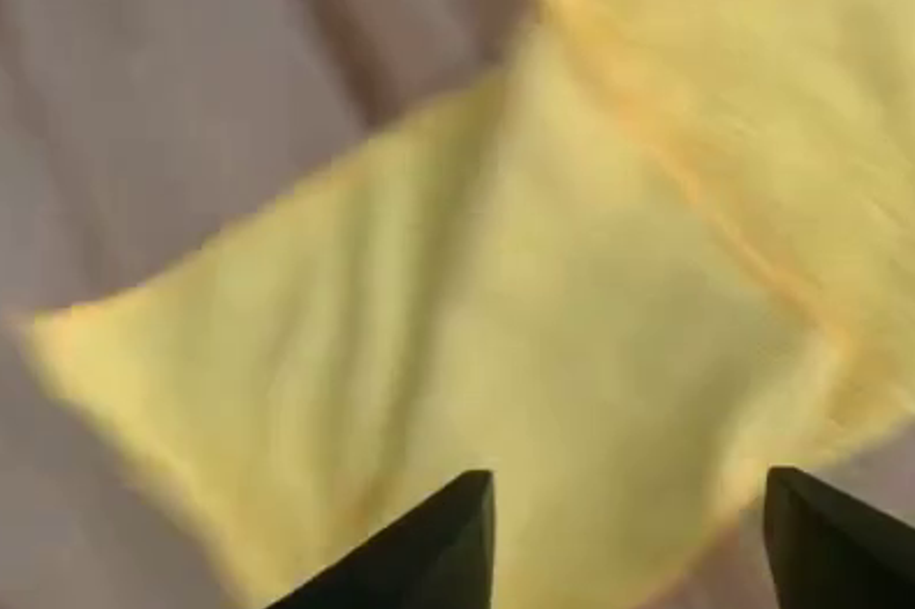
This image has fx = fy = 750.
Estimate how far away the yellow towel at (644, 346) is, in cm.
21.9
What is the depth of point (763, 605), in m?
0.20
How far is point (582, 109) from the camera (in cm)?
22.2
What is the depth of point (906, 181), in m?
0.21
